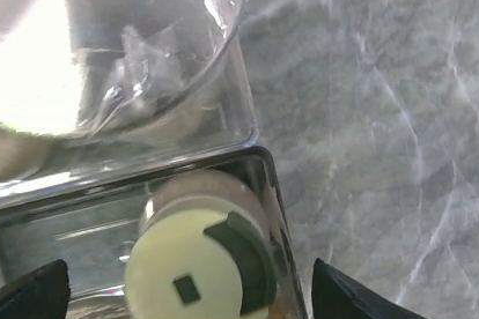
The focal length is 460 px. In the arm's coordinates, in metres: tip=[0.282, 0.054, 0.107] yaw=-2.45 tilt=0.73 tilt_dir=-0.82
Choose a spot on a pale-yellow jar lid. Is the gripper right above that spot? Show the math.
Pale-yellow jar lid: pixel (193, 287)
Spot straight below the gripper: (187, 273)
Error right in the image ≈ 0.003 m
Error up in the image ≈ -0.001 m
Image right, in the arm's axes = (cos(yaw), sin(yaw)) = (cos(-2.45), sin(-2.45)) = (-0.770, -0.638)
Image up, in the arm's axes = (-sin(yaw), cos(yaw)) = (0.638, -0.770)
Move = error right · image right + error up · image up = 0.003 · (-0.770, -0.638) + (-0.001) · (0.638, -0.770) = (-0.003, -0.001) m
Target = tip + move = (0.282, 0.054) + (-0.003, -0.001) = (0.279, 0.053) m
Distance to move = √((-0.003)² + (-0.001)²) = 0.003 m
Lined up (within 0.02 m)? 0.003 < 0.02, so yes
